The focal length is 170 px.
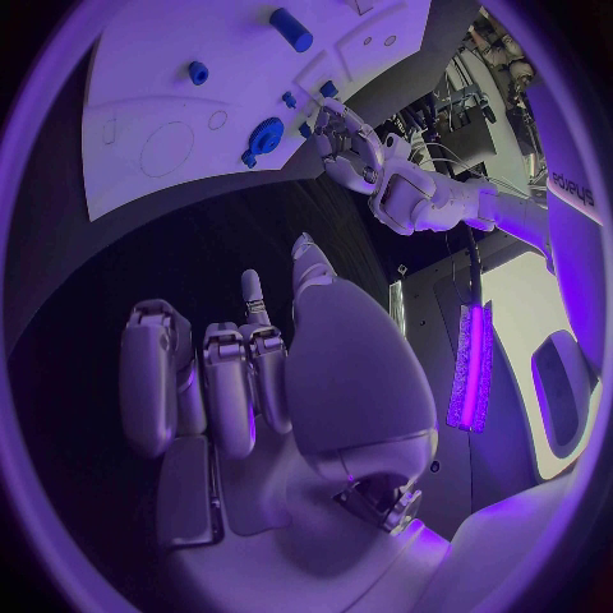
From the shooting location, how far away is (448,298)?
1565 mm

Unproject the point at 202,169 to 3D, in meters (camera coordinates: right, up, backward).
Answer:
(-0.140, 0.154, -0.189)

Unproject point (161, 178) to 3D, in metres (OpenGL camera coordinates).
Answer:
(-0.165, 0.121, -0.140)

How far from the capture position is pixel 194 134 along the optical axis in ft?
0.42

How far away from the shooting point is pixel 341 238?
1729 millimetres

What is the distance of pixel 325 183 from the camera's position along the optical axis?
5.107 feet

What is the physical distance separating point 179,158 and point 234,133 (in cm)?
7.8

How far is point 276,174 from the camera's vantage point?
1.314 ft

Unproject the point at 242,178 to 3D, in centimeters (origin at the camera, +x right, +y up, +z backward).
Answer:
(-12.1, 20.9, -30.1)

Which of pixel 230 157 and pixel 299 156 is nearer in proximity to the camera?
pixel 230 157

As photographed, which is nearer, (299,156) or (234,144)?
(234,144)

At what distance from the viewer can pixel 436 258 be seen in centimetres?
203.8

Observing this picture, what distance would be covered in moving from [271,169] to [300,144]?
0.08m

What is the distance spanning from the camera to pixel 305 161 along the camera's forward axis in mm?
452

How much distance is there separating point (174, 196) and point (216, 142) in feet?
0.30

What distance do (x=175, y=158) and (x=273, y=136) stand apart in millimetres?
145

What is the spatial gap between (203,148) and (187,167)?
0.03 meters

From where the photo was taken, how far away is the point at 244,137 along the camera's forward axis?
195 millimetres

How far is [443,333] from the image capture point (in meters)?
1.38

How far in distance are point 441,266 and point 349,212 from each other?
1.46m
